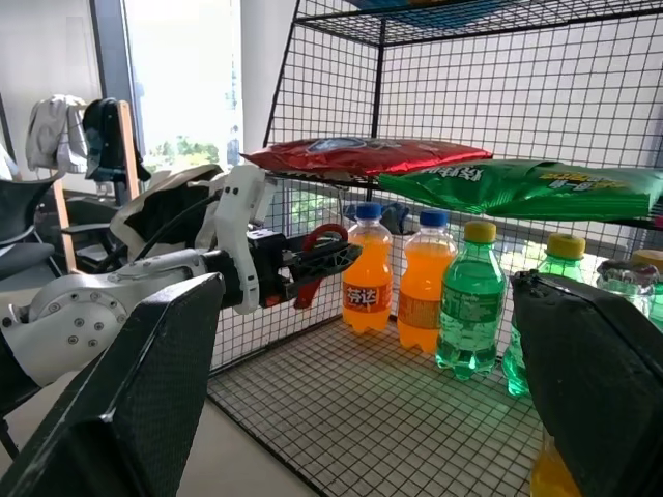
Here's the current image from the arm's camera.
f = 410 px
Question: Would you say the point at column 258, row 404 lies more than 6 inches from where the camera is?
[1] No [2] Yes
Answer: [2] Yes

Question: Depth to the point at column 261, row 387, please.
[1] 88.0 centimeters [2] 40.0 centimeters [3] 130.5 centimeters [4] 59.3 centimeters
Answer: [2] 40.0 centimeters

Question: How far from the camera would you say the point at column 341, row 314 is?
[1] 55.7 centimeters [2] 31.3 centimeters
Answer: [1] 55.7 centimeters

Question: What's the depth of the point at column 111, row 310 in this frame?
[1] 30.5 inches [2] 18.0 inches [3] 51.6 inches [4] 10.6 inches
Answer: [4] 10.6 inches

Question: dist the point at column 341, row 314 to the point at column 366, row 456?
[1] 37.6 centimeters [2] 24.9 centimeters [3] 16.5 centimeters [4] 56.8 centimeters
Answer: [2] 24.9 centimeters

